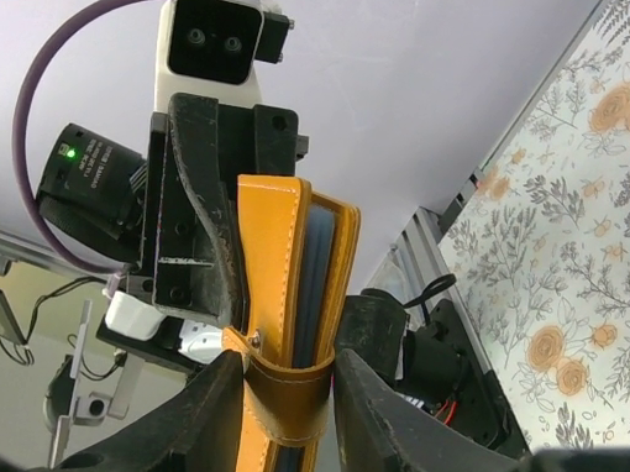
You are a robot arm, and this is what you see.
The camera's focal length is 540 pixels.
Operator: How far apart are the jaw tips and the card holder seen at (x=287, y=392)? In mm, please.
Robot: 12 mm
